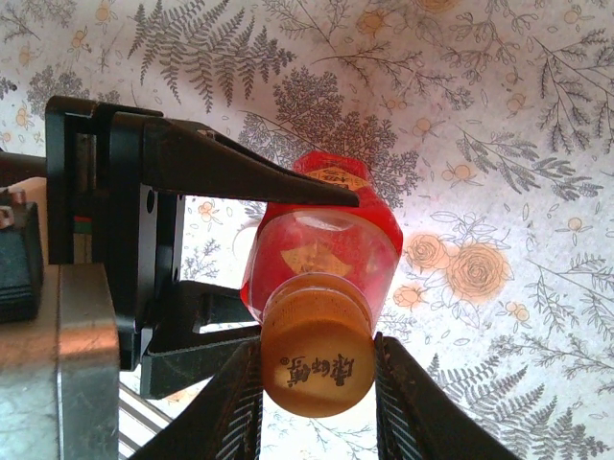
Would the fingertips move past the floral cloth at (474, 107) with the gripper advancing 500 mm? Reply YES or NO. -> YES
To reach where the floral cloth at (474, 107) sits, must the orange cap at (318, 349) move closer to the camera or farther from the camera? -> Farther
which way does the orange cap at (318, 349) need to move to get to the floral cloth at (474, 107)? left or right? -> Right
For the gripper to back away from the floral cloth at (474, 107), is the correct image-space direction up or down? -> Down
With the orange cap at (318, 349) as the fixed target, is the floral cloth at (474, 107) moved down or up in the image? -> Down
